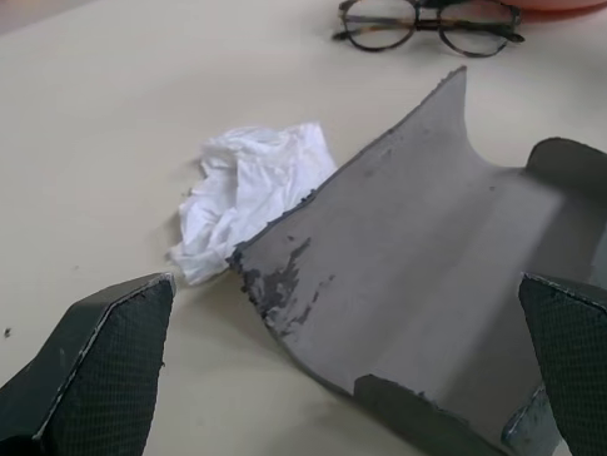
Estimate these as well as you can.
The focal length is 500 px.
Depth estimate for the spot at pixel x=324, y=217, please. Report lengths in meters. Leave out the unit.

0.18

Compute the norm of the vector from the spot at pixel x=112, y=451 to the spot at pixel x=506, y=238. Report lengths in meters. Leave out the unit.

0.19

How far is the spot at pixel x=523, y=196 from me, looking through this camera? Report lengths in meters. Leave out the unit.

0.24

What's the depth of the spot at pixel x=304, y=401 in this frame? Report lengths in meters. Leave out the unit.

0.17

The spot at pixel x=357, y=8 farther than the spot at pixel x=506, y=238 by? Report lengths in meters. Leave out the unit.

0.18

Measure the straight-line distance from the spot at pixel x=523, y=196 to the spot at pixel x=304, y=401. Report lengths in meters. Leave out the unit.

0.14

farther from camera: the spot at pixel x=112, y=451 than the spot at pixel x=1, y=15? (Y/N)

N

